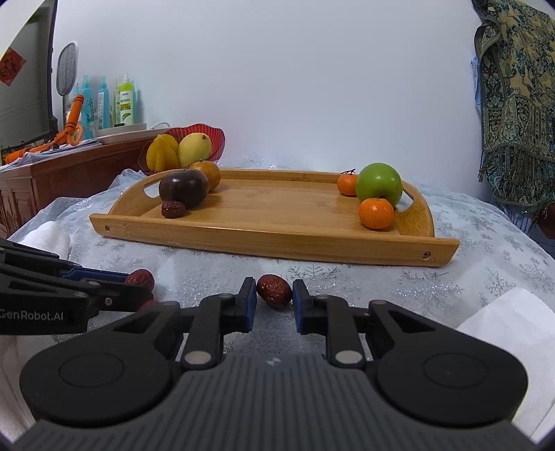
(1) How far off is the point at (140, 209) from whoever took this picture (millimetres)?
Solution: 293 millimeters
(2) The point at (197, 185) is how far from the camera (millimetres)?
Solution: 295 millimeters
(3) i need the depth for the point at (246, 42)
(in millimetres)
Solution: 626 millimeters
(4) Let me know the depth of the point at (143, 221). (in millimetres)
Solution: 227 millimeters
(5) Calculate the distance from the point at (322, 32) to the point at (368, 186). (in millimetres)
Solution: 554 millimeters
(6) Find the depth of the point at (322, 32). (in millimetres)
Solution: 560 millimeters
